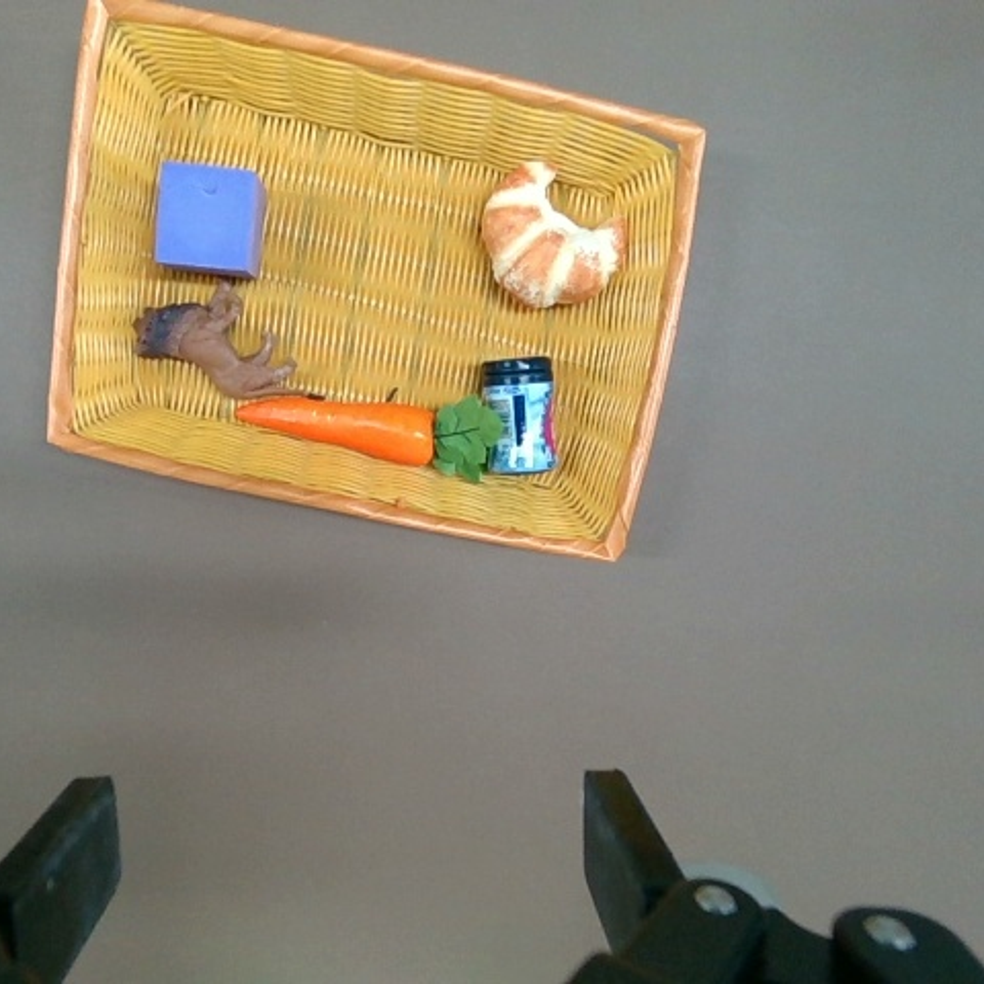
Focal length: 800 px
| the purple block width | 6.4 centimetres |
| straight-line distance the croissant at (x=550, y=261) to the small can at (x=517, y=384) | 8.3 centimetres |
